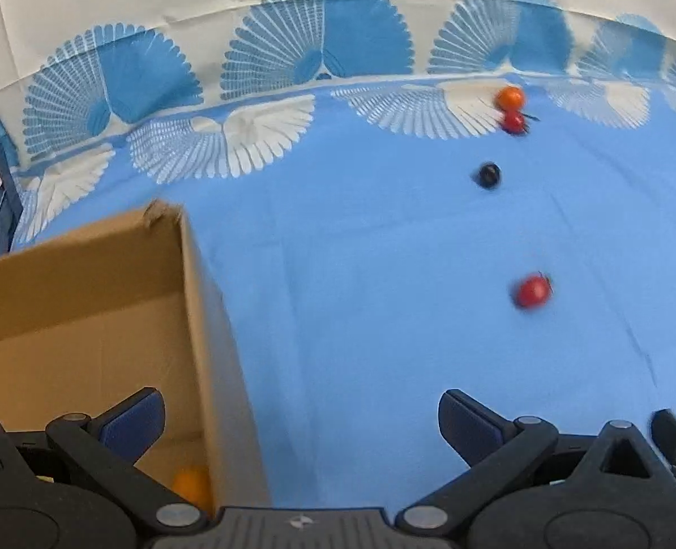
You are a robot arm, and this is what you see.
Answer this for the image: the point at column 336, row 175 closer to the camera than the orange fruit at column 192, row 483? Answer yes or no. No
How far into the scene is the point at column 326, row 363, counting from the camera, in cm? 34.7
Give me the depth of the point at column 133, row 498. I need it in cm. 5.9
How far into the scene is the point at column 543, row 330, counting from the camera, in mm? 351
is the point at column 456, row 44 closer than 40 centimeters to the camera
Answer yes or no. No
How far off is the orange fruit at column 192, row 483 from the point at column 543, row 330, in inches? 12.5
